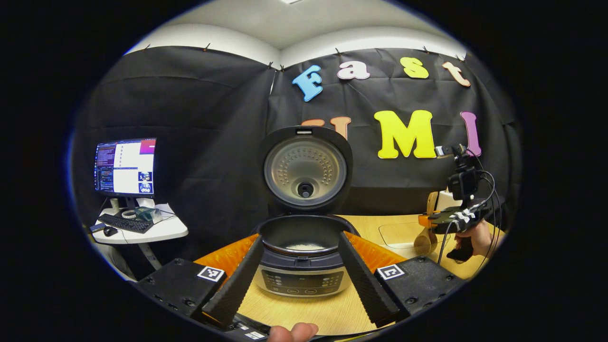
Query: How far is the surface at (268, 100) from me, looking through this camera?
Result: Its depth is about 1.057m.
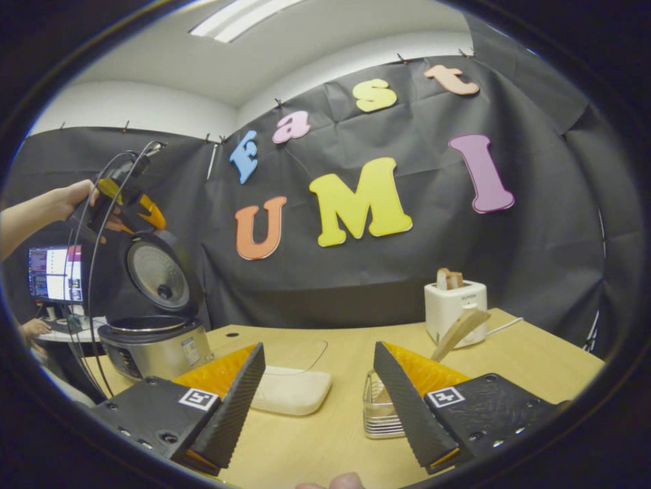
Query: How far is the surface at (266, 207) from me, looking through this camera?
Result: Its depth is about 0.997m.
